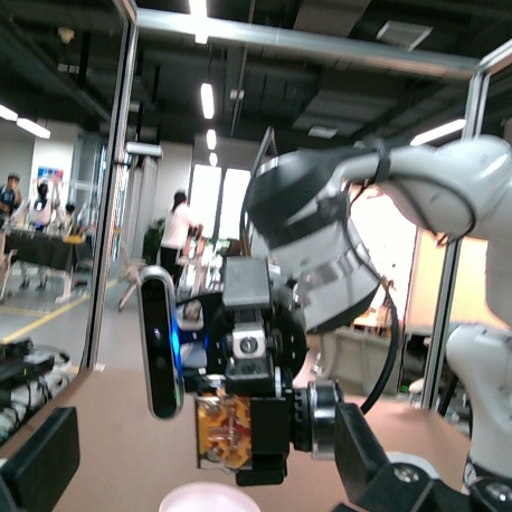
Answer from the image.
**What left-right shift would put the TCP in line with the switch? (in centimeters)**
The lateral shift required before the jaws line up with the switch is 0.7 cm to the right.

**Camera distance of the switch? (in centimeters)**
The distance from the camera to the switch is 23.1 cm.

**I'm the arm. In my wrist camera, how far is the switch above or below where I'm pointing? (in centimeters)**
The TCP, moving up or down in the tool frame to center on the switch, needs to go 4.2 cm down.

